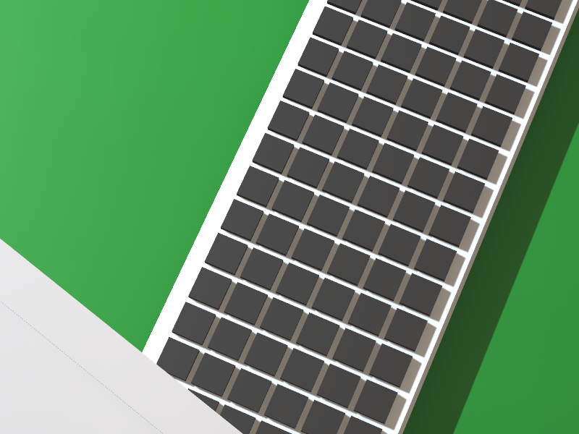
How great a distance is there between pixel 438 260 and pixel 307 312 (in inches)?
2.69

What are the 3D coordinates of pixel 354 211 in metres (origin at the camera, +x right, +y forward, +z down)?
(0.032, 0.703, -0.003)

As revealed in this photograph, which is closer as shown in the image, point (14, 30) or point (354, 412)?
point (354, 412)

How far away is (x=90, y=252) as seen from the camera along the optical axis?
2.346 ft

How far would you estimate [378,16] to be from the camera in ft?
2.407

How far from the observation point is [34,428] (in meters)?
0.282

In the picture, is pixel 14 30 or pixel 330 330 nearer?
pixel 330 330

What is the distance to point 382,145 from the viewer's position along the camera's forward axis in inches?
28.19

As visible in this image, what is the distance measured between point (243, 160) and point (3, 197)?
4.87 inches

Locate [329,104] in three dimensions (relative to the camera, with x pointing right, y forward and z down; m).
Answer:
(0.020, 0.720, -0.057)

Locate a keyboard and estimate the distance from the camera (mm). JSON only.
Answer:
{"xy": [356, 211], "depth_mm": 703}

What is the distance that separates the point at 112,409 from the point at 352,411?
40.3cm

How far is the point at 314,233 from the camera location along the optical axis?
0.700m

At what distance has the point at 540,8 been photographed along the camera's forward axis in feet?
2.410

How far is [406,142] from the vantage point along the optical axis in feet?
2.340

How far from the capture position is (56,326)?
0.942ft

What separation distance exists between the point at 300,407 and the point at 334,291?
0.059m
